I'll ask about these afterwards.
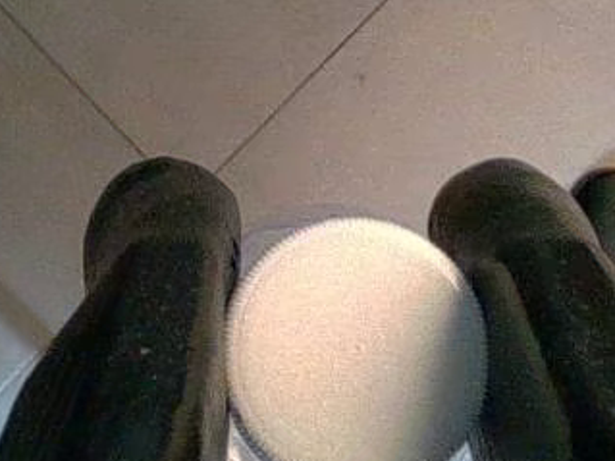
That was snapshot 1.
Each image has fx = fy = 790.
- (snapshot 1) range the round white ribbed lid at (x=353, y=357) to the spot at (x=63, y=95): 672mm.
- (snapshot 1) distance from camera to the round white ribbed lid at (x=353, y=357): 79mm.
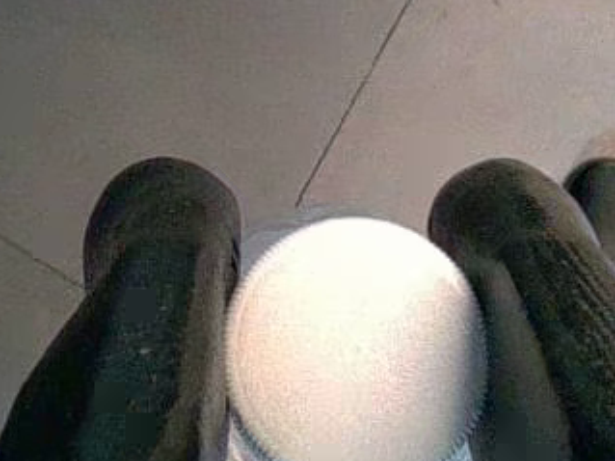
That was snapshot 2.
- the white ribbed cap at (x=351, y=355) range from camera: 80mm.
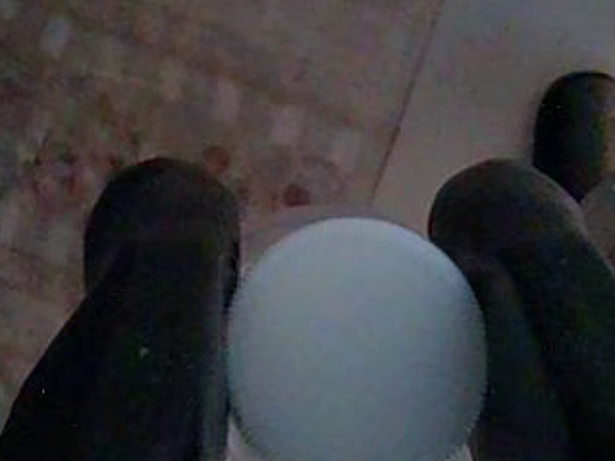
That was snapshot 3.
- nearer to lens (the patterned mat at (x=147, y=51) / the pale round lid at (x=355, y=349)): The pale round lid.
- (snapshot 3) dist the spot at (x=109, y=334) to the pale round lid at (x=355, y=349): 26mm.
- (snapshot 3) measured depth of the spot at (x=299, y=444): 81mm.
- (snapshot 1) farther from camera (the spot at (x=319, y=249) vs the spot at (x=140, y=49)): The spot at (x=140, y=49).
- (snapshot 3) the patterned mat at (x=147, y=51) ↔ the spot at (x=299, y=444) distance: 600mm.
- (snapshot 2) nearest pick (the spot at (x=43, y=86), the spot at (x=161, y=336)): The spot at (x=161, y=336).
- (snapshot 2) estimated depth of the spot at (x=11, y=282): 755mm.
